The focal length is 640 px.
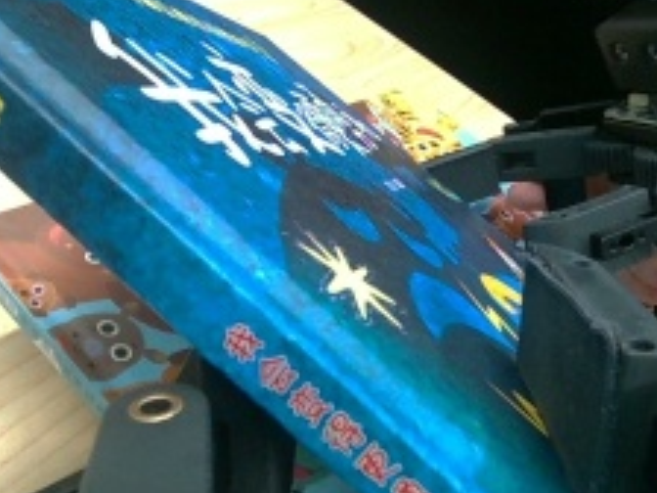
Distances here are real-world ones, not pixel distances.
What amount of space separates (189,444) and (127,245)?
22mm

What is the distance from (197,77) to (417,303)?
0.070m

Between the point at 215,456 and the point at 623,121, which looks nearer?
the point at 215,456

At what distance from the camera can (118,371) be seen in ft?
0.606

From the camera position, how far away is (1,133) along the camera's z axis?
0.072 meters

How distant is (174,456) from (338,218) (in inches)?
2.23

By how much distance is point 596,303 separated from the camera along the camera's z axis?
81 mm

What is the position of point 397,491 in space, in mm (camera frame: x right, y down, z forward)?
(7, 25, 65)

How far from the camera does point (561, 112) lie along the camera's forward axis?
0.966ft

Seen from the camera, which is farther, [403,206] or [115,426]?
[403,206]

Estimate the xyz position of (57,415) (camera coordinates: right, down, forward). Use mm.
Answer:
(-96, 60, 225)

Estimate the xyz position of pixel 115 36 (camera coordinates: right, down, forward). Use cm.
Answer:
(-3.6, -3.6, 11.1)

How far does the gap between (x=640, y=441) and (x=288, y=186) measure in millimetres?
62

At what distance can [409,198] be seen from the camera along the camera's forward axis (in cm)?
19.6

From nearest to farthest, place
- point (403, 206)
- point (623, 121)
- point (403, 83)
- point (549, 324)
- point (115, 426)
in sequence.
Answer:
point (115, 426) → point (549, 324) → point (403, 206) → point (623, 121) → point (403, 83)

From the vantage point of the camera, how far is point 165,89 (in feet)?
0.329

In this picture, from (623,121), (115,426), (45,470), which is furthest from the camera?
(623,121)

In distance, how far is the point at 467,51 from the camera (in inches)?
48.62

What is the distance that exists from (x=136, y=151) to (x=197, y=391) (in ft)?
0.094

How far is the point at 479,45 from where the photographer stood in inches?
47.69

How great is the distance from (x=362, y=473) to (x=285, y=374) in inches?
0.52

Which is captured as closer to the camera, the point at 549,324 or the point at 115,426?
the point at 115,426

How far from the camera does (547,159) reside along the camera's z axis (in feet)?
0.880
